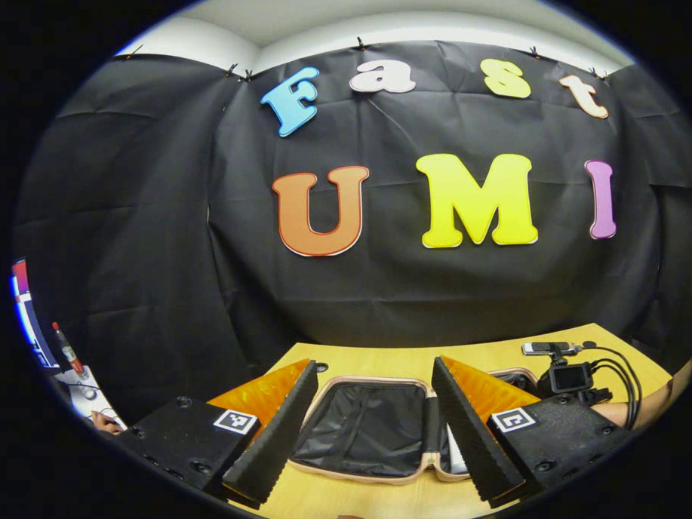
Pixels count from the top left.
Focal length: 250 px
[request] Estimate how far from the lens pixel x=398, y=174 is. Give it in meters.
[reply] Roughly 0.621m.
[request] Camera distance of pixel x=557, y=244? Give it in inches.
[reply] The camera is 19.7in from pixel x=557, y=244.
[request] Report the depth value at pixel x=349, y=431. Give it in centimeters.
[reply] It's about 30.8cm away.
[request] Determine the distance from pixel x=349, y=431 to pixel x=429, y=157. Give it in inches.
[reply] Just about 29.7in.
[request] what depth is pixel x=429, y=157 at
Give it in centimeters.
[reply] Pixel x=429, y=157 sits about 58.6cm away.
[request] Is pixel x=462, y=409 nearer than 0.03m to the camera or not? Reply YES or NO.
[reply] NO.
